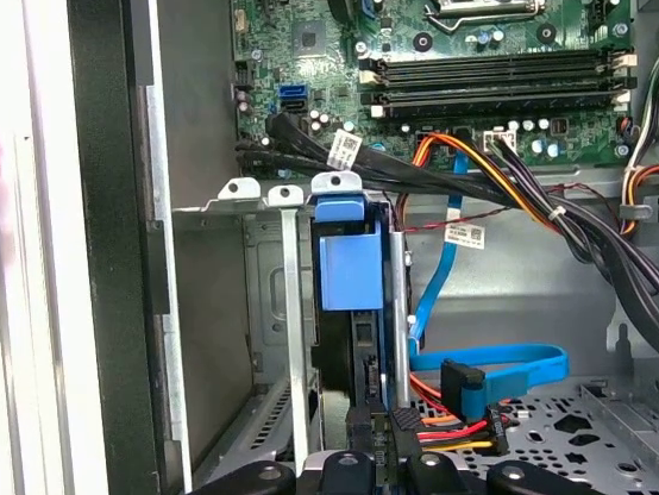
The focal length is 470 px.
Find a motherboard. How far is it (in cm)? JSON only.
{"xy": [391, 50], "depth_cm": 29.6}
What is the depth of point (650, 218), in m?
0.26
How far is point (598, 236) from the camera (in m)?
0.23
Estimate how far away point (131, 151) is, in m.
0.15
